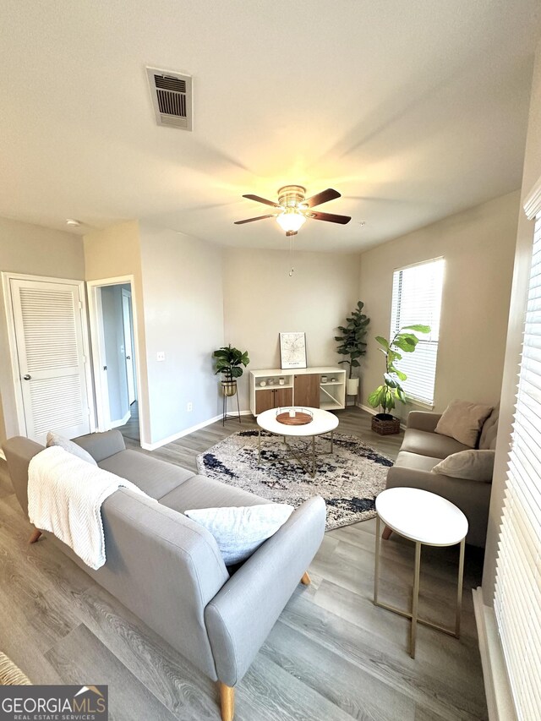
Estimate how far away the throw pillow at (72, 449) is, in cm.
176.6
